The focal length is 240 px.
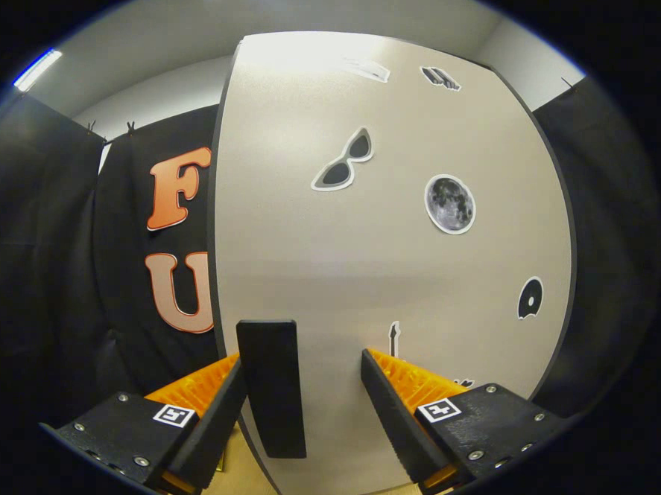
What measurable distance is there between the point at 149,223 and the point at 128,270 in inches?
6.85

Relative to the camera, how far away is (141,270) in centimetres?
54.3

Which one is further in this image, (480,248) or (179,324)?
(179,324)

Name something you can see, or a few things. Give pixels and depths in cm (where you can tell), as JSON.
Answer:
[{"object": "stiff black handle", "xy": [271, 384]}, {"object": "rigid cabinet door", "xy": [389, 258], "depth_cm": 16.6}]

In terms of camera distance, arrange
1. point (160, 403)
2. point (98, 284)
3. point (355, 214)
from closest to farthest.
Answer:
point (160, 403)
point (355, 214)
point (98, 284)

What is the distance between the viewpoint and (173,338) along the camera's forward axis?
0.540 m

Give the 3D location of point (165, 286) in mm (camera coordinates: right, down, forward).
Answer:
(-450, 123, 551)

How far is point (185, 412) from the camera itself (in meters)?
0.061

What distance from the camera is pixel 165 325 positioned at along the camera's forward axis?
0.543m

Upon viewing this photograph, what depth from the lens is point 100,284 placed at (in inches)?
19.59

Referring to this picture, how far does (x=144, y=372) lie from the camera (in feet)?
1.596

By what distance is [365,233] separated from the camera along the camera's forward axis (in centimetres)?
16.5

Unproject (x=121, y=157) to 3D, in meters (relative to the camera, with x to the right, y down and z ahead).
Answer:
(-0.714, -0.376, 0.561)

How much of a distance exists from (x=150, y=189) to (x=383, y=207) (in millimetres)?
713

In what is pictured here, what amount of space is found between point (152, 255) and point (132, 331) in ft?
0.920

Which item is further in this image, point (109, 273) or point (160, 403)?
point (109, 273)

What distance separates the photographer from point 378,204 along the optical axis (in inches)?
6.61

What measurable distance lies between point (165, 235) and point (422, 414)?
27.50 inches
